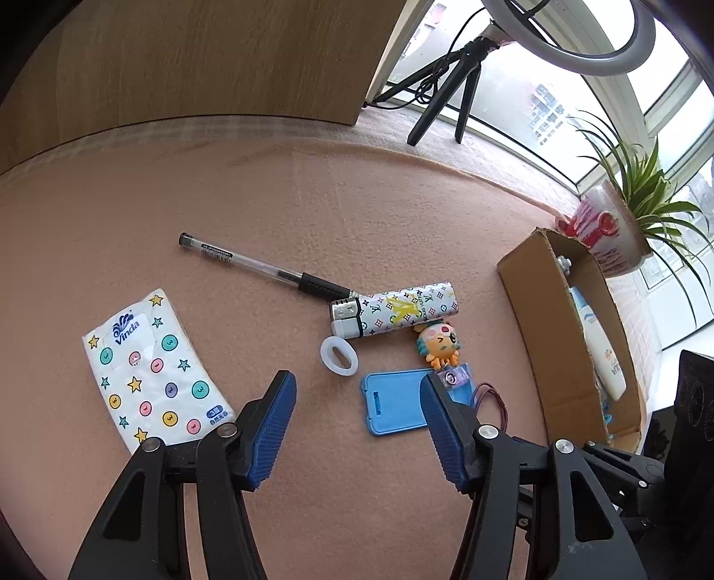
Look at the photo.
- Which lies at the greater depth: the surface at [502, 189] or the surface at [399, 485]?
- The surface at [502, 189]
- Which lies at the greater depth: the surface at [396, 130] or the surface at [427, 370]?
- The surface at [396, 130]
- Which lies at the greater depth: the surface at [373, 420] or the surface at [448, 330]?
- The surface at [448, 330]
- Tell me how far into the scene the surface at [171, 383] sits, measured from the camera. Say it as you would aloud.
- Ninety-one millimetres
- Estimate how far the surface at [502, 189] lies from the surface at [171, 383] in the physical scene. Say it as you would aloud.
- Four hundred forty-three millimetres
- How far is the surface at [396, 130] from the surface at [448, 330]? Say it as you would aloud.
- Two hundred ninety-one millimetres
